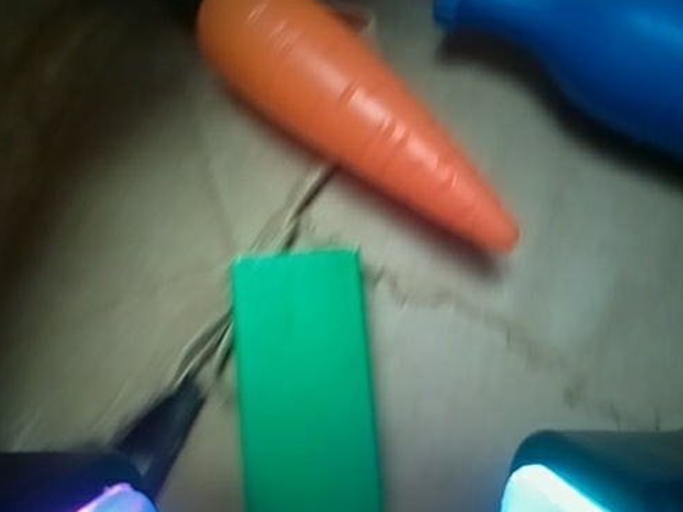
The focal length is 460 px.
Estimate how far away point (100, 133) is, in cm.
13.2
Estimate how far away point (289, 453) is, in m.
0.098
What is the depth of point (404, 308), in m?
0.112
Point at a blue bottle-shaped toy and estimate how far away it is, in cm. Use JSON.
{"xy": [658, 63], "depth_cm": 8.4}
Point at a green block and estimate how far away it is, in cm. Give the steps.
Position in the image: (310, 457)
Edges: (238, 402), (371, 393)
Span in the image = sqrt((371 - 238)**2 + (402 - 393)**2) = 133 px
True span ~ 2.9 cm
Depth = focal length * true span / span in the image = 460 * 2.9 / 133 = 10.0 cm
